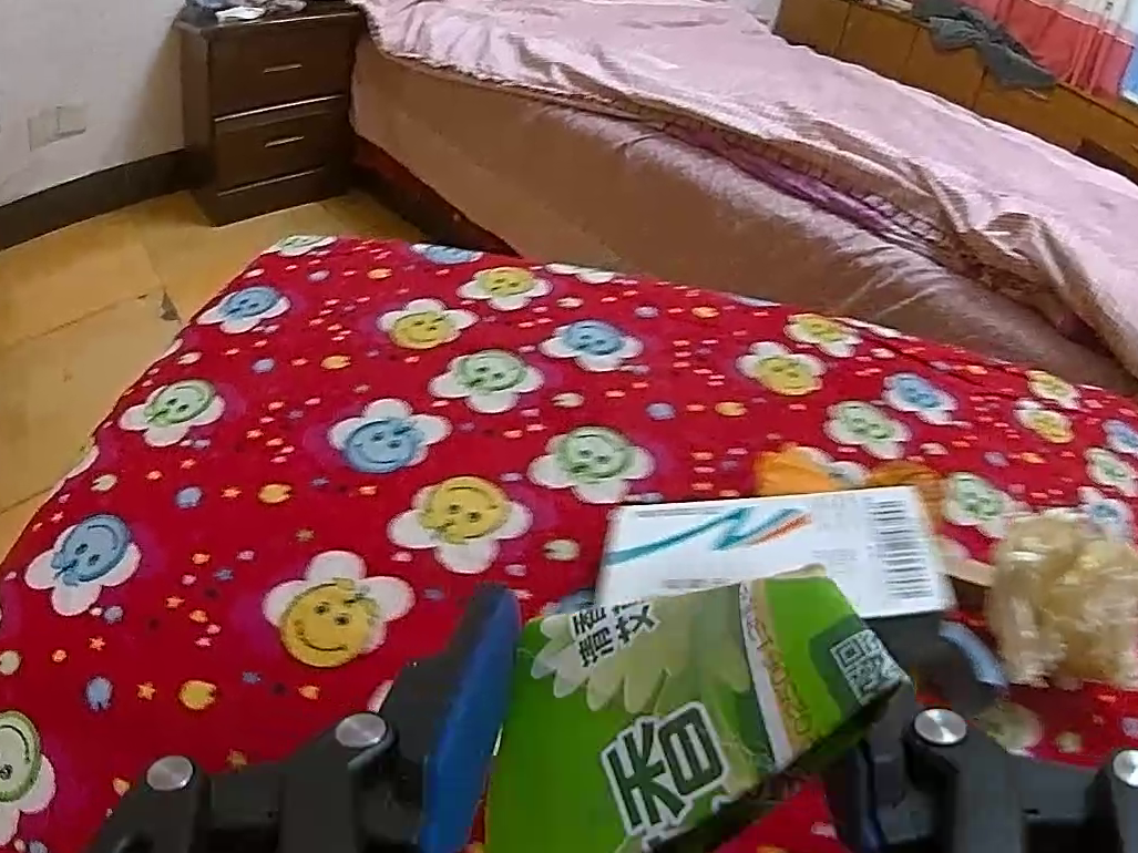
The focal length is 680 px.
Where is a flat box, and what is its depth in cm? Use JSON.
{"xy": [769, 541], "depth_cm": 18.0}
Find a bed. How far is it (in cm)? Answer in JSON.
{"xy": [669, 114], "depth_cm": 100.1}
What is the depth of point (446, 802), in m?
0.070
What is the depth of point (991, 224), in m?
0.769
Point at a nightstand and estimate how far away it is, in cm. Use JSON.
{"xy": [270, 109], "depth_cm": 130.5}
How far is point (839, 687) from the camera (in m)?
0.084
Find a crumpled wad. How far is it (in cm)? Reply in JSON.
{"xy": [1074, 602], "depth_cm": 16.9}
